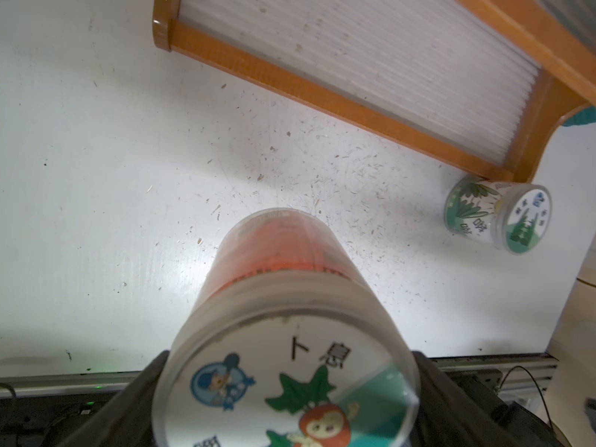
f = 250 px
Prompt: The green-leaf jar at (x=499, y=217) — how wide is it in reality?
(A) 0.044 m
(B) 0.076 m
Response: B

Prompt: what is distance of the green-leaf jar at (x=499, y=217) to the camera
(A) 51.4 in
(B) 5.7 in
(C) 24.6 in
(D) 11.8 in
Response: D

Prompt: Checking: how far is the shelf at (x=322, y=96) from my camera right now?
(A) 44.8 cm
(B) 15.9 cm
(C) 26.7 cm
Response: C

